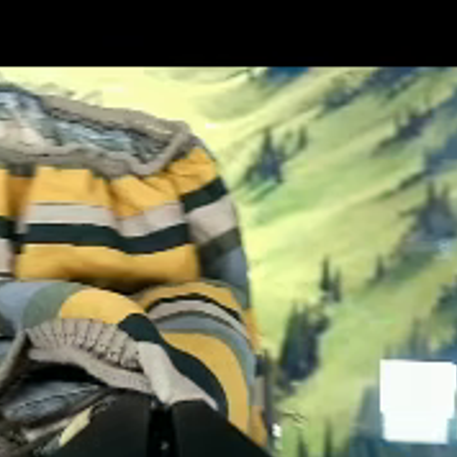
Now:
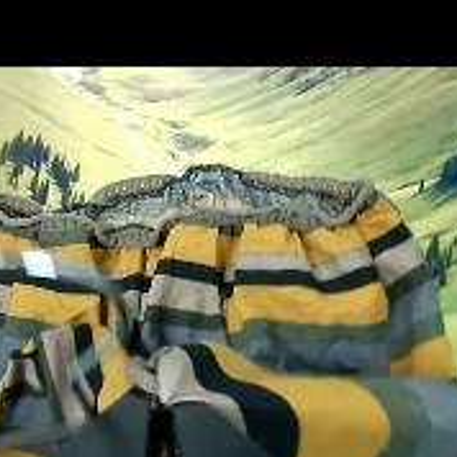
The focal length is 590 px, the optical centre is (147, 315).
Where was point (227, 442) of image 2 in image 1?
on the gripper
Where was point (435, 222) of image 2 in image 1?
[269, 116]
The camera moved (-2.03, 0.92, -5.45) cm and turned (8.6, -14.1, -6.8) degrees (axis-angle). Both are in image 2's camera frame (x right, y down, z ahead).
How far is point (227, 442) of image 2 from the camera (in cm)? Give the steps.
In image 1: it moves with the camera, so can't triangulate
Depth ≈ 11.9 cm
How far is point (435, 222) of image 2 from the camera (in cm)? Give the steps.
In image 1: (269, 116)
Lens distortion: small
With the camera's turn undone = (269, 116) rotated by (-8.6, 14.1, 6.8) degrees = (443, 223)
Disparity in x = 443 − 435 = 8 px, too small to triangulate
Depth ≈ 46.6 cm
